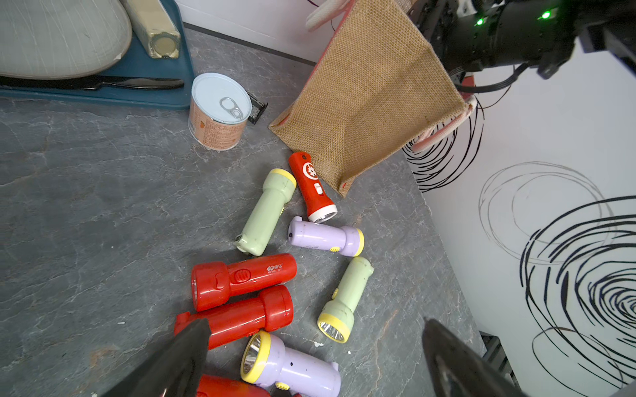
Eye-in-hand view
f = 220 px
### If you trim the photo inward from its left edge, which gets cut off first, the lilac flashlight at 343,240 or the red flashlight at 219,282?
the red flashlight

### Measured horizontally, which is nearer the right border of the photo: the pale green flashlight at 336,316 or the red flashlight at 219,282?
the pale green flashlight

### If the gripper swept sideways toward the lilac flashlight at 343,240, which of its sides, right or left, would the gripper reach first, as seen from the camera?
left

